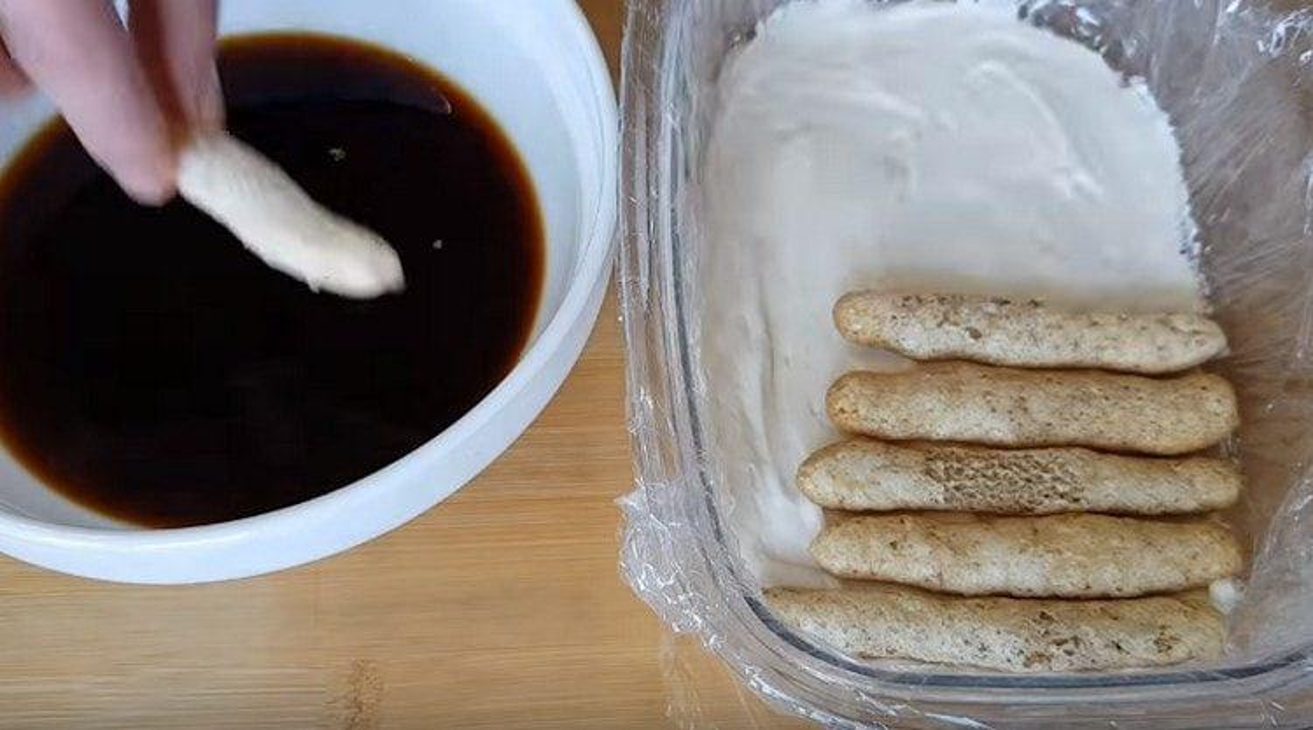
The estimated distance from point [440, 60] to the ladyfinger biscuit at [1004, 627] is 9.8 inches.
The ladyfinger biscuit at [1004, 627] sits 21.3 inches from the camera.
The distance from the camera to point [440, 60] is 25.5 inches.
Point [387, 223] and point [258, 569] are 4.4 inches apart.
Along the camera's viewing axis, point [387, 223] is 24.1 inches out.
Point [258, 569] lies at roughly 22.3 inches from the camera.
